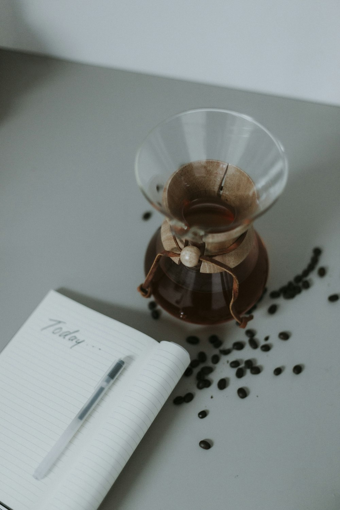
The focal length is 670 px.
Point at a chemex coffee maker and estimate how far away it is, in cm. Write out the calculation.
Location: (209, 213)
Edge pixels: (203, 323), (213, 108)
Size in pixels = sqrt((213 - 203)**2 + (323 - 108)**2) = 215 px
Physical size ~ 18.8 cm
Distance = focal length * physical size / size in pixels = 670 * 18.8 / 215 = 58.6 cm
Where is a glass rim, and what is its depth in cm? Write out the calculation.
Location: (212, 110)
Edge pixels: (136, 156), (286, 156)
Size in pixels = 286 - 136 = 150 px
Physical size ~ 12.6 cm
Distance = focal length * physical size / size in pixels = 670 * 12.6 / 150 = 56.3 cm
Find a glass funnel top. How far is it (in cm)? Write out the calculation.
Location: (211, 171)
Edge pixels: (135, 171), (286, 170)
Size in pixels = sqrt((286 - 135)**2 + (171 - 170)**2) = 151 px
Physical size ~ 13.1 cm
Distance = focal length * physical size / size in pixels = 670 * 13.1 / 151 = 58.1 cm
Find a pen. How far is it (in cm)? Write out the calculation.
Location: (78, 421)
Edge pixels: (36, 479), (122, 359)
Size in pixels = sqrt((122 - 36)**2 + (479 - 359)**2) = 148 px
Physical size ~ 12.8 cm
Distance = focal length * physical size / size in pixels = 670 * 12.8 / 148 = 57.9 cm
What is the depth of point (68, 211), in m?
0.73
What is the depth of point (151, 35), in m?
0.76
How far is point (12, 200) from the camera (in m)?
0.73
